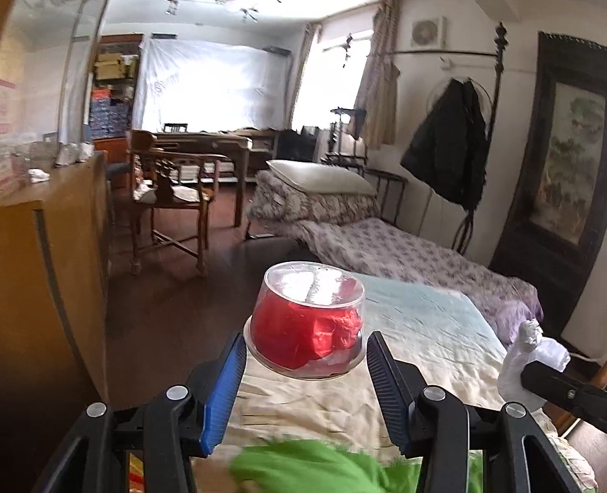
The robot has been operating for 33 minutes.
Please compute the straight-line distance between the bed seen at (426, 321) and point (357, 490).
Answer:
15.5 inches
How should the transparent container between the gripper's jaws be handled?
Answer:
It should be held with gentle, even pressure so that its thin wall is not crushed.
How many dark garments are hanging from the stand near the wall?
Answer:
One dark garment is hanging from the stand.
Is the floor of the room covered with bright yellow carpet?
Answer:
No, the floor is dark brown.
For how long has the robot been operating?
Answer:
33 minutes.
